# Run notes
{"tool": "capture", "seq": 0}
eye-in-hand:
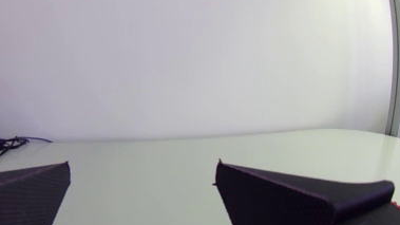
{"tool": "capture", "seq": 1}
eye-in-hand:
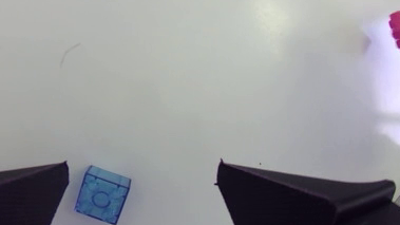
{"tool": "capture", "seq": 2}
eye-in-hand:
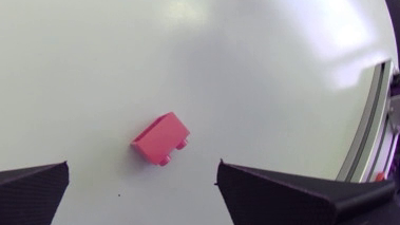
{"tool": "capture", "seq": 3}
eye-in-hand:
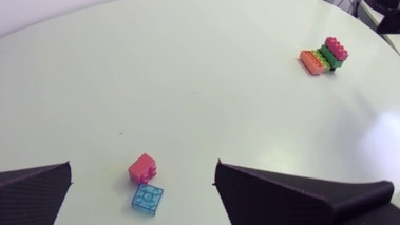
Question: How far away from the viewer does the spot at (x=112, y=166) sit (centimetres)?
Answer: 31.2 cm.

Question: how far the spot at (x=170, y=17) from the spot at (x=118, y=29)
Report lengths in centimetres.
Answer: 14.3 cm.

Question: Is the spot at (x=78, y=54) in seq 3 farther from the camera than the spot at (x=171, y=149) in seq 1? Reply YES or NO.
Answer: YES.

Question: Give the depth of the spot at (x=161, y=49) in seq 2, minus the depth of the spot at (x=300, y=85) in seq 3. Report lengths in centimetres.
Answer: -28.5 cm.

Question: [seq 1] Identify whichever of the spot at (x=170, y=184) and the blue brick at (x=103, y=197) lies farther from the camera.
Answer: The spot at (x=170, y=184).

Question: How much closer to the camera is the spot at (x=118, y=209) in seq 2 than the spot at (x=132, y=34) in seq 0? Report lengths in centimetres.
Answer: 55.3 cm.

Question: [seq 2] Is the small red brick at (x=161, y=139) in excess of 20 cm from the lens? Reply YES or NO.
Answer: NO.

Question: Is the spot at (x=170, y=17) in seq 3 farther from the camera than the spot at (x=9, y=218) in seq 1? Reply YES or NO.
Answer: YES.

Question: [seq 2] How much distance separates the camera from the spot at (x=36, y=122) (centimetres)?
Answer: 14.4 cm.

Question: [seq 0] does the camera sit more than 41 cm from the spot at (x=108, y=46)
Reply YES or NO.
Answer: YES.

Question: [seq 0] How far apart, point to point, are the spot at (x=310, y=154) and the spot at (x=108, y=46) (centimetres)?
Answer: 73.0 cm.

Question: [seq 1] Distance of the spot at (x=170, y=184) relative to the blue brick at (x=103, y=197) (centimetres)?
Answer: 5.0 cm.

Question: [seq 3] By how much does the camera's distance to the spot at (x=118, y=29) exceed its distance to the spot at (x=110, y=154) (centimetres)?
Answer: 21.4 cm.

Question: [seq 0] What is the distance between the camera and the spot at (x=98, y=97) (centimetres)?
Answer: 73.4 cm.

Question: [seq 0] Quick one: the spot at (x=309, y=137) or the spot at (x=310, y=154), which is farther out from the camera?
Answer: The spot at (x=309, y=137).

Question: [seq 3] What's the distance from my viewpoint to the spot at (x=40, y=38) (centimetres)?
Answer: 49.7 cm.

